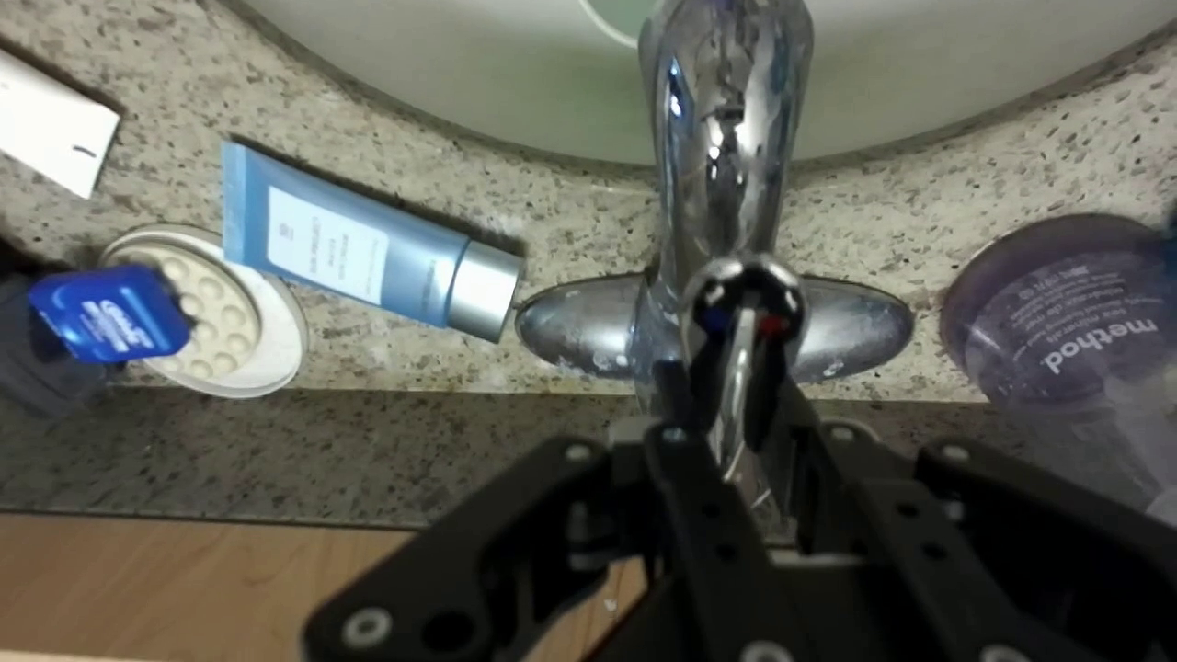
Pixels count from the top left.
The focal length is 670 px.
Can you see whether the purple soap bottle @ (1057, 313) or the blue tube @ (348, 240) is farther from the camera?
The blue tube.
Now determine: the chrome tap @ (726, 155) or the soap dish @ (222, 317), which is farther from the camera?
The soap dish.
